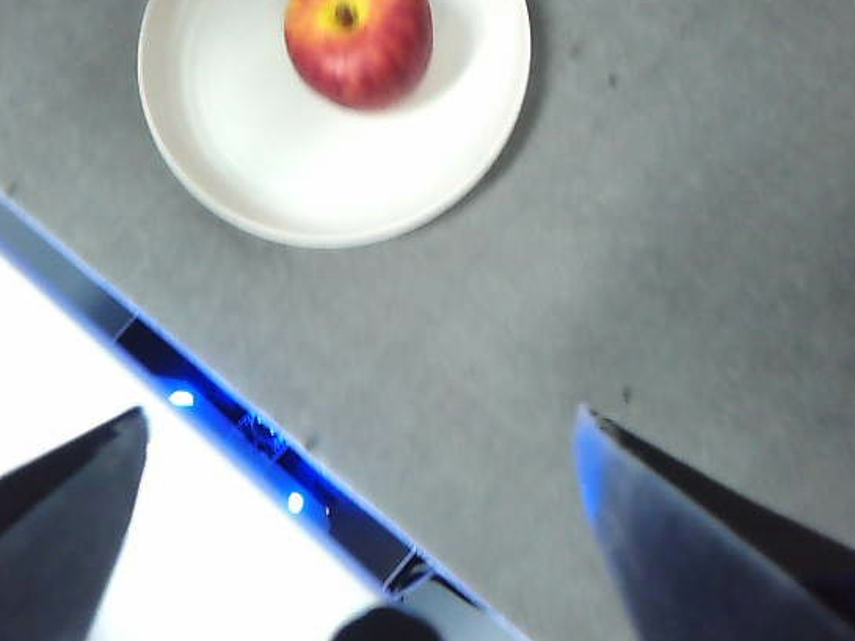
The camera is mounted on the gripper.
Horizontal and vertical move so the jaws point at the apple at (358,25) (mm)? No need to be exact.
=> 8 mm to the left, 68 mm up.
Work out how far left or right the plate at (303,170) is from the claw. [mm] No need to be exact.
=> 38 mm to the left.
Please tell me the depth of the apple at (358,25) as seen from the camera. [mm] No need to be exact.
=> 319 mm.
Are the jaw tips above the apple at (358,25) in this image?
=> No.
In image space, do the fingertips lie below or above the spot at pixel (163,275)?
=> Below.
